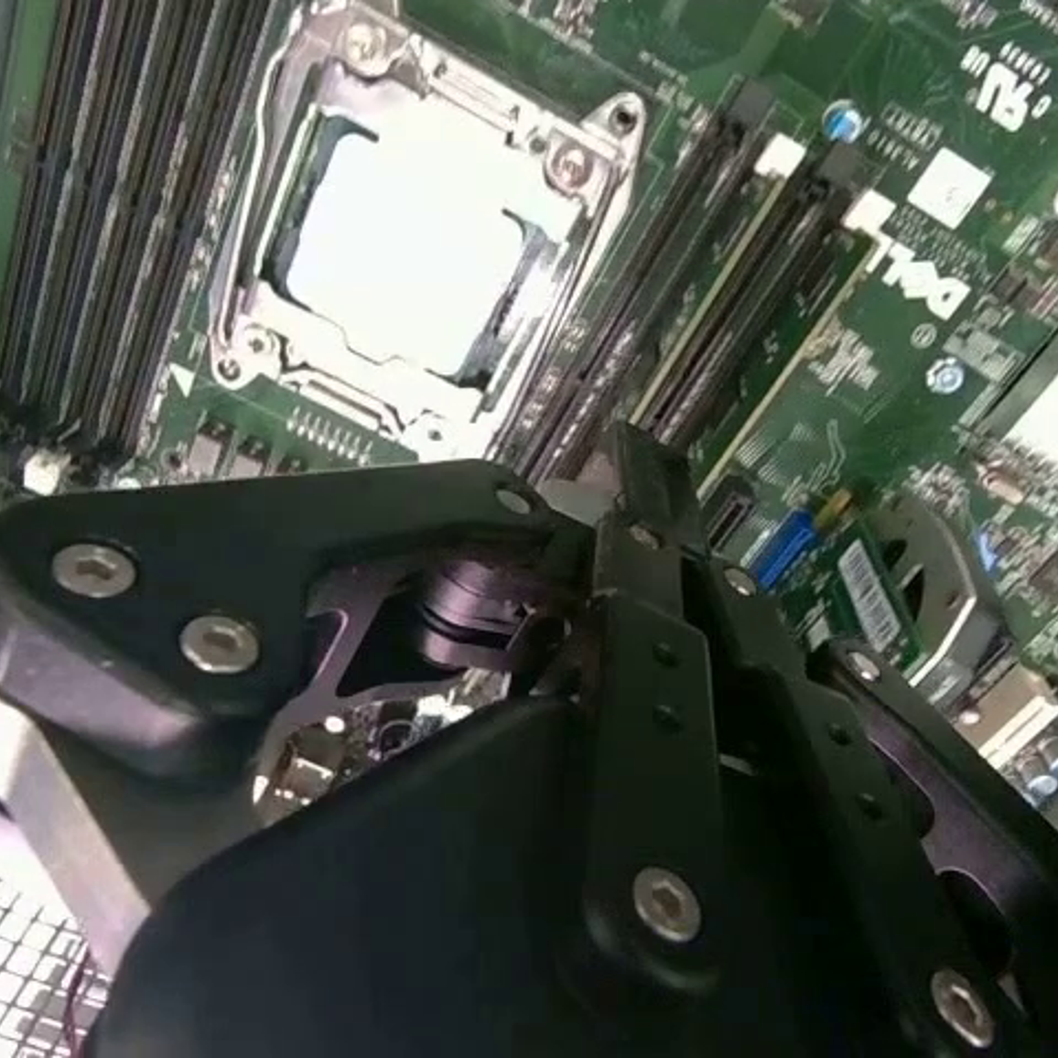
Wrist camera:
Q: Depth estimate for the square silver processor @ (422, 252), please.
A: 19 cm, roughly.
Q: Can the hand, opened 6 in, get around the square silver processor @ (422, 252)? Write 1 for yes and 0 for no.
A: 1
